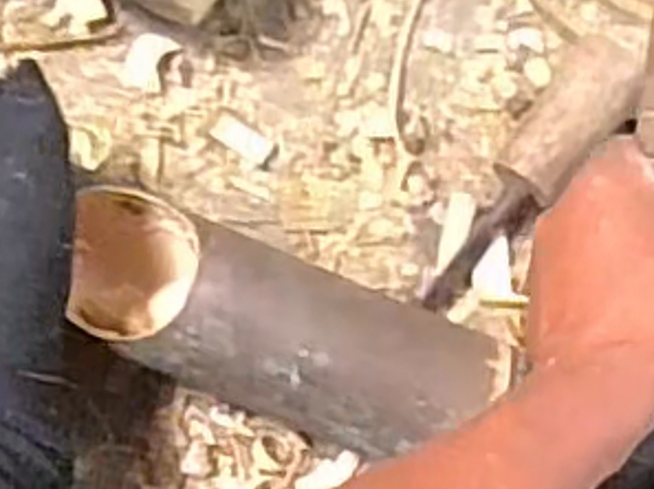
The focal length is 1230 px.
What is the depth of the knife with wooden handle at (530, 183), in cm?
60.2
